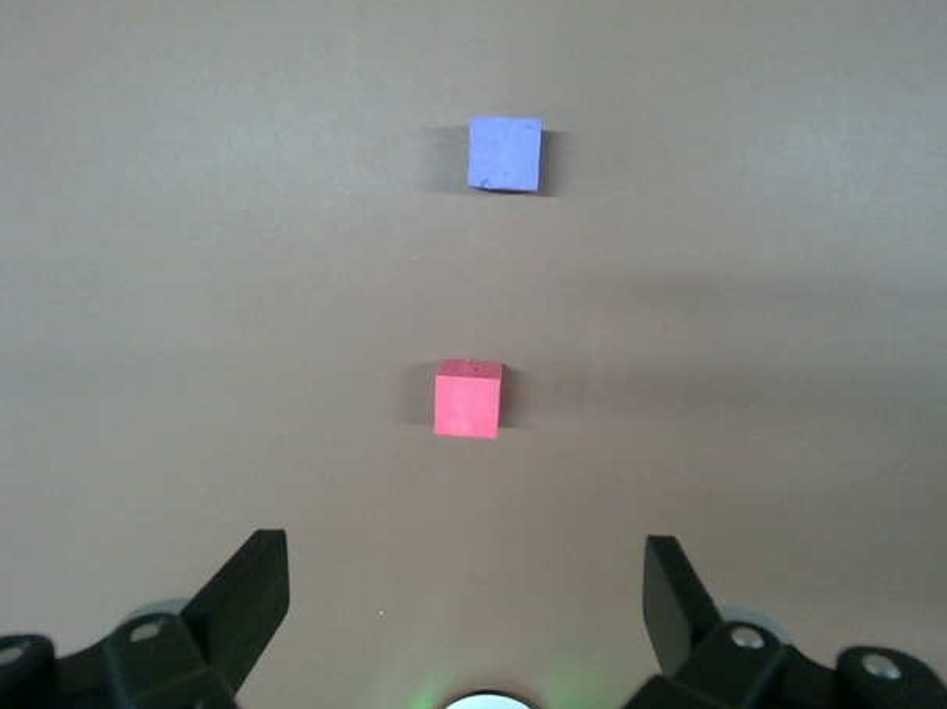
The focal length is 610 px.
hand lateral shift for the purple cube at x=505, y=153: Right by 1.0 cm
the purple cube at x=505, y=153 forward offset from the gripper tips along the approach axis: 37.3 cm
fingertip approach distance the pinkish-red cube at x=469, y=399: 40.2 cm
